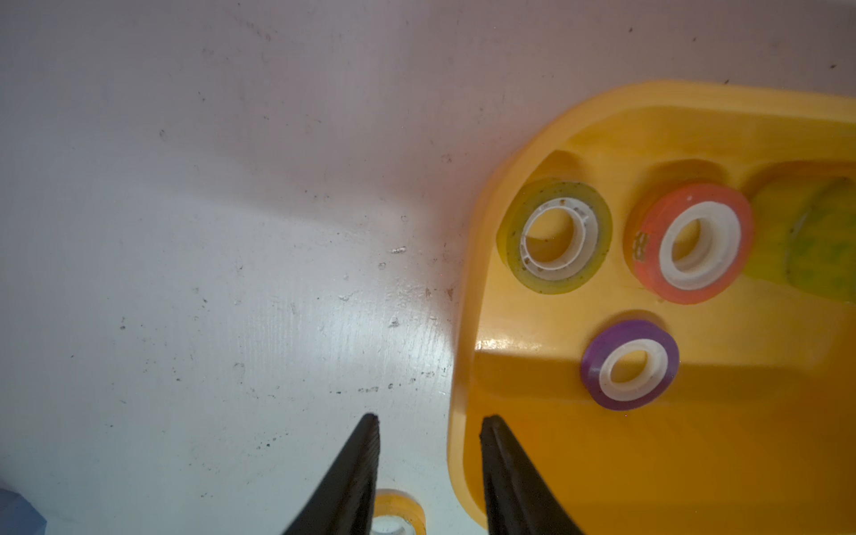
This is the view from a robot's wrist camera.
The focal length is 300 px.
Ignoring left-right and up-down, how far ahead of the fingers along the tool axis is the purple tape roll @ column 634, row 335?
about 6.8 cm

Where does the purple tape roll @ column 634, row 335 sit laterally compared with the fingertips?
right: 11.4 cm

